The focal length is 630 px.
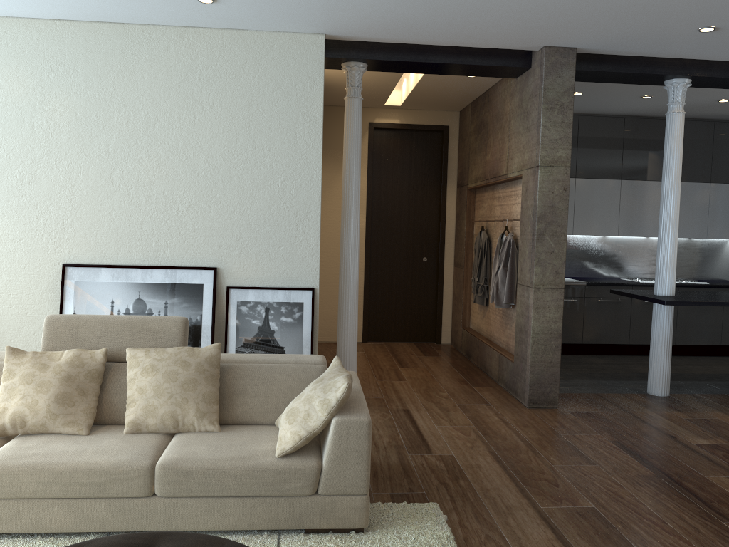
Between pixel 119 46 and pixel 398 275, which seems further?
pixel 398 275

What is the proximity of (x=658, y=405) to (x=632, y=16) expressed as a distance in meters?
3.25

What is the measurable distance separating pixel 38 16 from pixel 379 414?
4.00 metres

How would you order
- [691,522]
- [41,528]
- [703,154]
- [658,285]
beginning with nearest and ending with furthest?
[41,528]
[691,522]
[658,285]
[703,154]

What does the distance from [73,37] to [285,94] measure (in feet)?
5.41

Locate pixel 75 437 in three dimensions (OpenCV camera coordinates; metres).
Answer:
(-1.45, 0.82, 3.17)

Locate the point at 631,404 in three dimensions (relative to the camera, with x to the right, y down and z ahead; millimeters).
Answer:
(2356, 1152, 5565)

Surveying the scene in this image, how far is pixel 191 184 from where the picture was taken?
497 cm

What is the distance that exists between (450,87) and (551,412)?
3521mm

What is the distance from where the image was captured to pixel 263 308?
505 centimetres

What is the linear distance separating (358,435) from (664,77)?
4554 millimetres

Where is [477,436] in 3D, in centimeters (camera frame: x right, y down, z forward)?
(82, 118, 456)

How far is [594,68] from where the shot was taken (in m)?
5.47

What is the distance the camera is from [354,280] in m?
5.57

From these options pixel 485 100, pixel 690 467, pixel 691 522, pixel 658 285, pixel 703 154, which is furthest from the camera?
pixel 703 154

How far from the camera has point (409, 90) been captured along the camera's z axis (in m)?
7.08

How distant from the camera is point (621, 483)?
377 cm

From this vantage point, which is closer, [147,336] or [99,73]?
[147,336]

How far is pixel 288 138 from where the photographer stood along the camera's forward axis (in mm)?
5012

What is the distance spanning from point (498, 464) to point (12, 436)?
110 inches

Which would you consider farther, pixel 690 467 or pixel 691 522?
pixel 690 467

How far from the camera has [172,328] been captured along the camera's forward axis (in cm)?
358

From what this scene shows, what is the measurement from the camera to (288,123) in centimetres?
500
